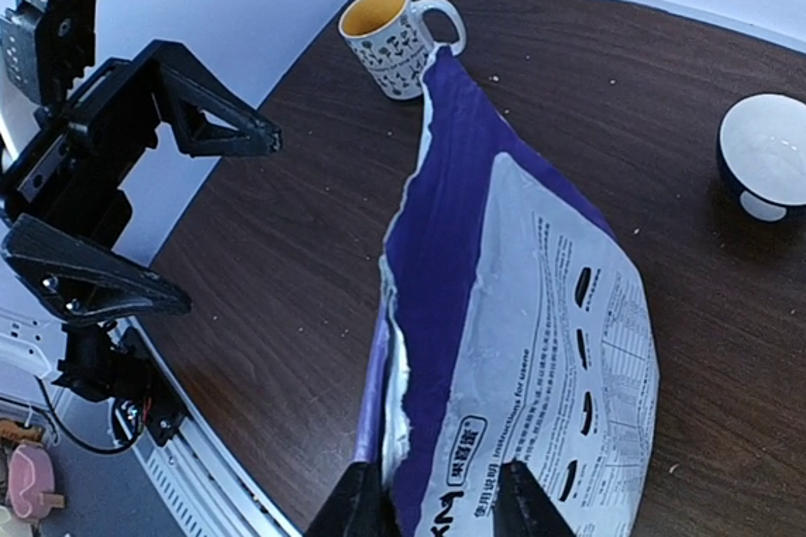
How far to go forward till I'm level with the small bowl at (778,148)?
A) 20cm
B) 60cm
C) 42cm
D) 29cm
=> D) 29cm
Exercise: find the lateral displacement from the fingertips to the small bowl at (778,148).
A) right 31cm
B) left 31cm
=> A) right 31cm
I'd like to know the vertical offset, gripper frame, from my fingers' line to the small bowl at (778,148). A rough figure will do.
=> Up 1cm
